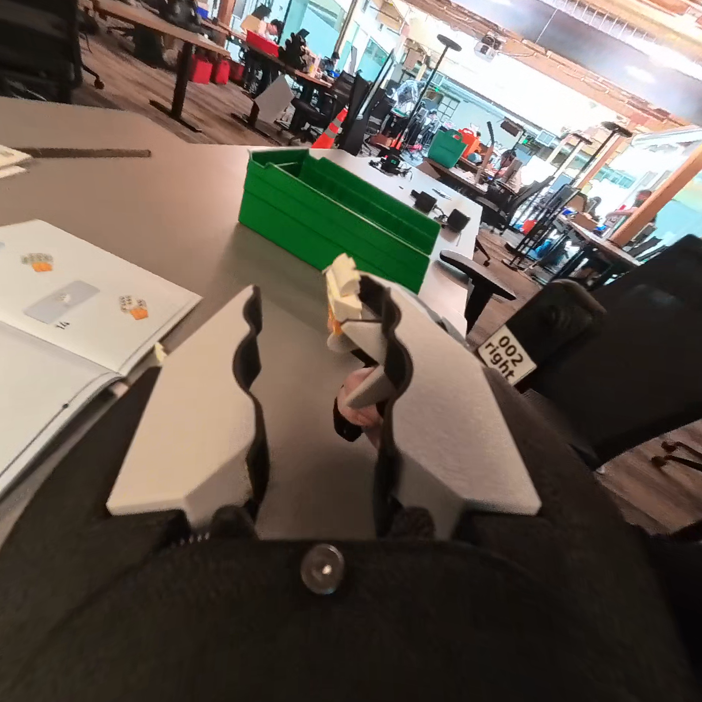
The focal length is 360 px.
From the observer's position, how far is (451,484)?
2.70 inches

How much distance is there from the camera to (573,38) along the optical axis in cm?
449.9

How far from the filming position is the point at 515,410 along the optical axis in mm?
85

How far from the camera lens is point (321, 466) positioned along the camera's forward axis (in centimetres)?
28.2

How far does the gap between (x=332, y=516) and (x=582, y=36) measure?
6572 millimetres

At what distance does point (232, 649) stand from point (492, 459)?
0.053 meters

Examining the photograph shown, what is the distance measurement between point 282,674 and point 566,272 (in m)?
5.189

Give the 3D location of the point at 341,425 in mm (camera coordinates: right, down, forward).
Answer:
(-9, 56, 284)

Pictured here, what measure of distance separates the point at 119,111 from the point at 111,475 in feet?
2.700

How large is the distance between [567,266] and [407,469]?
204.01 inches

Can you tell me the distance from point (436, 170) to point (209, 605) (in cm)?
422.9

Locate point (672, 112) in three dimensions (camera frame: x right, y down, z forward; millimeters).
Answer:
(4061, -3073, 4625)

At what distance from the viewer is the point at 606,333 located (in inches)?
32.67

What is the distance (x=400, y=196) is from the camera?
144.9 centimetres

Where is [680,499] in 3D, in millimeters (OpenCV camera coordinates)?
(1823, 810, 2199)

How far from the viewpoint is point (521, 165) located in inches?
180.74

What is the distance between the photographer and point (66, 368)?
221 mm

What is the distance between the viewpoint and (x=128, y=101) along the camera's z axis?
2835 mm
